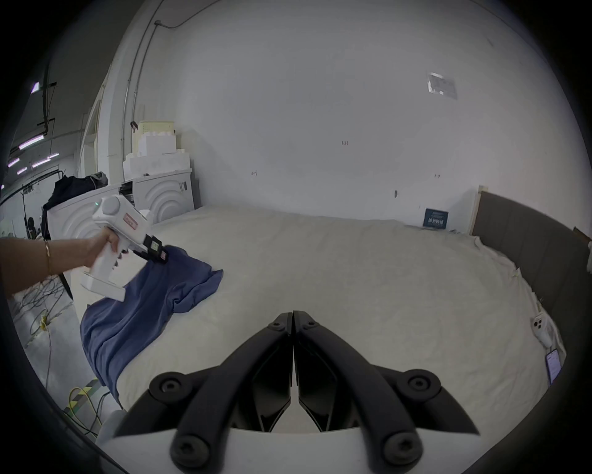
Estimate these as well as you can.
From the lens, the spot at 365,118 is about 0.84 m away.
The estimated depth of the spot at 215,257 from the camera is 0.57 m.
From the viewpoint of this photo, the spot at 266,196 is 1.25 m away.
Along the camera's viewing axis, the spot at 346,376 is 0.05 m out.
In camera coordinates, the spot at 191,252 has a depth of 0.59 m.
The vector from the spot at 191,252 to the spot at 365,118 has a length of 1.15 m.
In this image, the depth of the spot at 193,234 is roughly 0.75 m.
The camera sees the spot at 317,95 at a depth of 0.87 m.
